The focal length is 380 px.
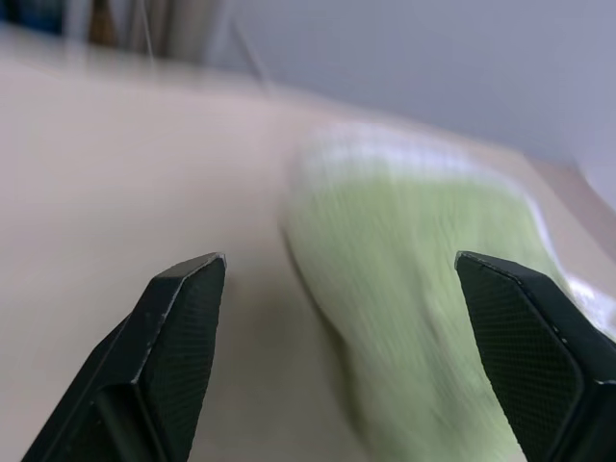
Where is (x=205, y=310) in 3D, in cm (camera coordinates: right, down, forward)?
(-2.3, 1.7, 8.5)

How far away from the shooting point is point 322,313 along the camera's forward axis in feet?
0.46

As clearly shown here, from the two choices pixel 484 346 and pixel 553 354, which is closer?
pixel 553 354

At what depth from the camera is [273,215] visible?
159 mm

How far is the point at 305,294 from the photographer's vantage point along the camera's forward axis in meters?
0.14

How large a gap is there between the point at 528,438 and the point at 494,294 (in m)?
0.03

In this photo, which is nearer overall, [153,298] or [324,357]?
[153,298]

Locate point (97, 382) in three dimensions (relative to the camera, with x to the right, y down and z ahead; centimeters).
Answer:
(-3.2, 2.3, 5.8)

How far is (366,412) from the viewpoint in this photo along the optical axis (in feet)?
0.39

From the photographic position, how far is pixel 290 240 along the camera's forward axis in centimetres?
15.5

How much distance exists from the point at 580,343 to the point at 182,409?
0.07 m

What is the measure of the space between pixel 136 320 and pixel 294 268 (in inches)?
3.34

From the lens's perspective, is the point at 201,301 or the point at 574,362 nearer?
the point at 574,362

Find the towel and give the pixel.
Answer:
(424, 260)

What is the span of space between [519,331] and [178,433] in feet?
0.22

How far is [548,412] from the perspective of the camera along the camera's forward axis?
0.06 m

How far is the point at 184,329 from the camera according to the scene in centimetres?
7.1

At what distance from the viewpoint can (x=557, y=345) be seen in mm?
63
